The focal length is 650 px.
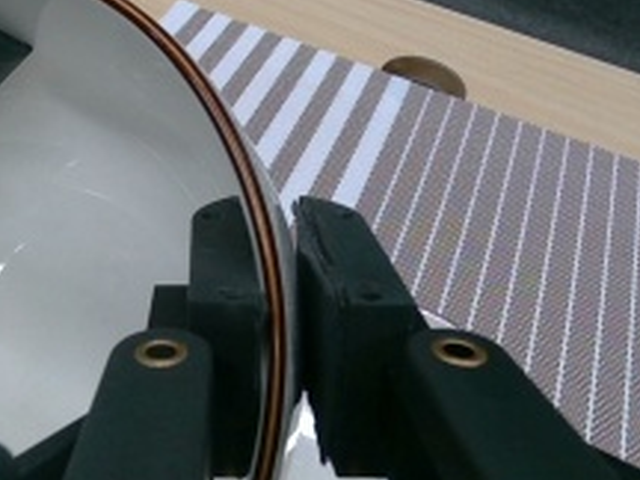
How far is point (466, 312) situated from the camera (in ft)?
0.94

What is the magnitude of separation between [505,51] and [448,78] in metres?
0.05

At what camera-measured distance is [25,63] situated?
0.10 meters

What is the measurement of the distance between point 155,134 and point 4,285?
0.05 m

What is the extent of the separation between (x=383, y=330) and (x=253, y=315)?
0.048 feet

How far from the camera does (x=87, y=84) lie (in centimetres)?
9.9

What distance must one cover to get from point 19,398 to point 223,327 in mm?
81

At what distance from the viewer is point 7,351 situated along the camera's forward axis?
129 mm

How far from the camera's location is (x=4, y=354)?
0.423 feet

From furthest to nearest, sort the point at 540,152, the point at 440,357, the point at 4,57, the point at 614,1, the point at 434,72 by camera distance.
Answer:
the point at 614,1
the point at 434,72
the point at 540,152
the point at 4,57
the point at 440,357

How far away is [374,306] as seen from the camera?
7.3 cm

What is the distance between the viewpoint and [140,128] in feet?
0.35

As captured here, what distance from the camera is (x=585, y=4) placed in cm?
175.8

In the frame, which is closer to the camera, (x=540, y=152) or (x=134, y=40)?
(x=134, y=40)

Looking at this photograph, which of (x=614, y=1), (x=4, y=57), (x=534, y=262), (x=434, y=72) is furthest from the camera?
(x=614, y=1)

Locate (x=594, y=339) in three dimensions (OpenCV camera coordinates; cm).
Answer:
(11.2, 4.1, 29.3)

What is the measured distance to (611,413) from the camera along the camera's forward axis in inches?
10.75

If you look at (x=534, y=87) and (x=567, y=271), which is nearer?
(x=567, y=271)

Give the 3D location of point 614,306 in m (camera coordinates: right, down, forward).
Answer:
(0.126, 0.028, 0.306)

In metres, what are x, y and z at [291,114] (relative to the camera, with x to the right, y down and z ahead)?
(-0.016, -0.067, 0.341)

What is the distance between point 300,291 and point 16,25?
0.06m

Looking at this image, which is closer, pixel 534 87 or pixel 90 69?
pixel 90 69

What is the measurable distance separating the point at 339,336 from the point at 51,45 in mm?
62
